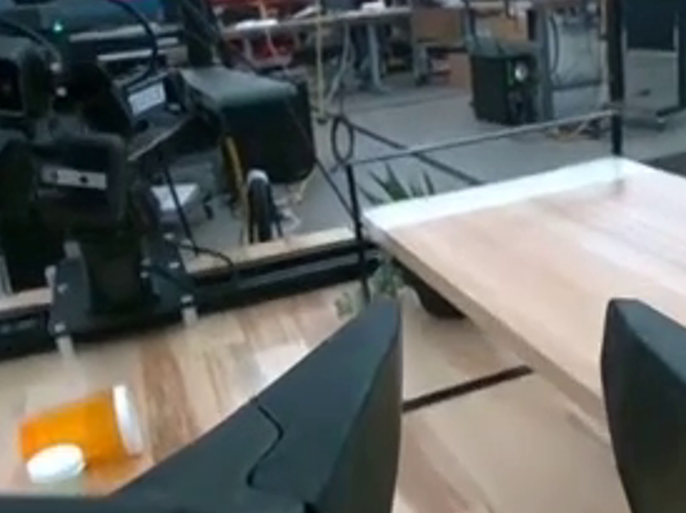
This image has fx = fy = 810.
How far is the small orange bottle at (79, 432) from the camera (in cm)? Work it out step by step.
Actual size ≈ 4.1 cm
Edges: (71, 404), (88, 464)
Size in pixels = √((88 − 71)² + (464 − 404)²) = 62 px
Depth = focal length × actual size ÷ size in pixels = 810 × 4.1 ÷ 62 = 53.6 cm
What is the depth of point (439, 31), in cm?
552.2
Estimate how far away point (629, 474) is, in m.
0.09
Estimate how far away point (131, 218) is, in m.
0.72
